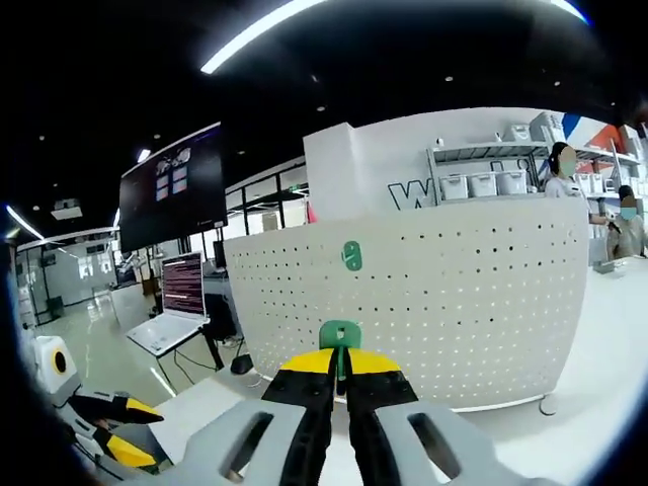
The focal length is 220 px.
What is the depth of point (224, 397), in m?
0.38
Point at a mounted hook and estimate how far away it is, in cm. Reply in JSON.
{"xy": [351, 255], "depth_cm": 31.8}
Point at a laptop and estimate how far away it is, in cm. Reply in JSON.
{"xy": [167, 329], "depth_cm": 53.9}
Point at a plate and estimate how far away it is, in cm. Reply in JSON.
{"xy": [456, 294], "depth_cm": 25.9}
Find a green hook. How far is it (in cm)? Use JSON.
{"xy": [338, 334], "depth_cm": 12.1}
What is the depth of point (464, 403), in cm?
26.3
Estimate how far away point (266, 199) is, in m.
4.21
